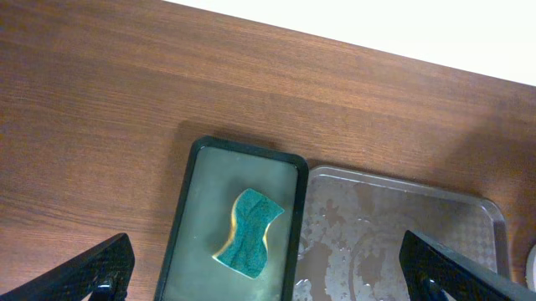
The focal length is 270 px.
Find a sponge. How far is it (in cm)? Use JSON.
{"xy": [243, 254], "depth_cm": 38.9}
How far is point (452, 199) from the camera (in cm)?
51.8
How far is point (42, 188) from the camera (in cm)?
38.9
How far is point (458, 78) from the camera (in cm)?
61.2
